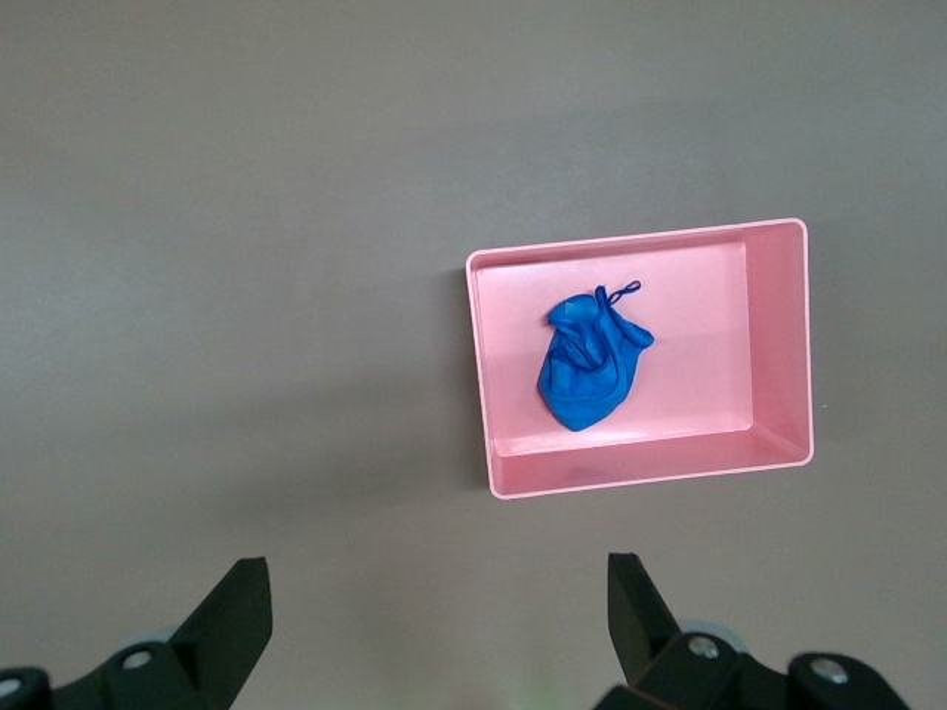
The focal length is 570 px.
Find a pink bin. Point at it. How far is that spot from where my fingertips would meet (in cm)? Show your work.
Where the fingertips would meet: at (439, 565), depth ≈ 16.4 cm
Pink bin: at (718, 403), depth ≈ 64.5 cm
Ahead = object depth − fingertip depth = 64.5 − 16.4 = 48.1 cm
Right of the fingertips ≈ 28.3 cm
Down from the fingertips ≈ -0.8 cm
Straight-line distance = √(ahead² + right² + down²) = √(48.1² + 28.3² + (-0.8)²) = 55.8 cm
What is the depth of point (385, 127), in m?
0.600
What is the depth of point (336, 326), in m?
0.628
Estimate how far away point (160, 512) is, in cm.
65.3
